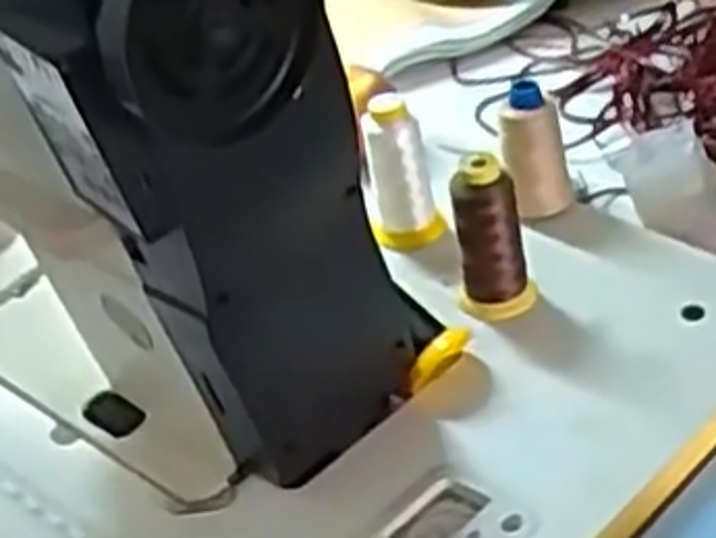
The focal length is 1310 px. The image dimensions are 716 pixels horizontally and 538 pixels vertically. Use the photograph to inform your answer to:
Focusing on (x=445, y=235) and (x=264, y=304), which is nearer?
(x=264, y=304)

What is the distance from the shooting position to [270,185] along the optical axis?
2.328ft

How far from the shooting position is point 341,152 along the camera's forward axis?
0.756 metres

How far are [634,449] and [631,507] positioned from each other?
0.049 meters

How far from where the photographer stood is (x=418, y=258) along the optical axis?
1.102 meters

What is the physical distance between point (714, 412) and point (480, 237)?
21.7 cm

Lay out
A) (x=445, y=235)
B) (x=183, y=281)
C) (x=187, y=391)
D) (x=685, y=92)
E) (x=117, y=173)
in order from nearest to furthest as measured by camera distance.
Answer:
(x=117, y=173)
(x=183, y=281)
(x=187, y=391)
(x=445, y=235)
(x=685, y=92)

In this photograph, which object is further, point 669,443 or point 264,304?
point 669,443

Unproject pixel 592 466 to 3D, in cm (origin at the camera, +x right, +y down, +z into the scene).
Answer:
(15.6, 13.2, 86.4)

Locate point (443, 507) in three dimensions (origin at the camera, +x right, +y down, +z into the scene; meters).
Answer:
(0.056, 0.158, 0.870)

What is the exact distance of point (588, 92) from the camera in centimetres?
146.1

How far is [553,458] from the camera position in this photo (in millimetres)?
878

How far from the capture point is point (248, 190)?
0.696 metres

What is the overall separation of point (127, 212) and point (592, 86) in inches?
33.89

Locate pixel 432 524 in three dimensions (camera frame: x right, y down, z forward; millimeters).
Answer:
(49, 167, 857)

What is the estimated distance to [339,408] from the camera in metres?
0.900

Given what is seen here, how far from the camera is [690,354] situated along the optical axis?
0.949 m

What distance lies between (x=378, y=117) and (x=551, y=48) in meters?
0.570

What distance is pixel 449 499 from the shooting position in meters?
0.875

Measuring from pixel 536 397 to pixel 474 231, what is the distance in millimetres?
136

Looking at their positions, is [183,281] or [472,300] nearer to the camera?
[183,281]

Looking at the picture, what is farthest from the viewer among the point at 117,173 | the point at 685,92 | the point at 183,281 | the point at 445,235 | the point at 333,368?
the point at 685,92

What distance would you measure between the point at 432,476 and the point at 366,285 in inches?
5.54
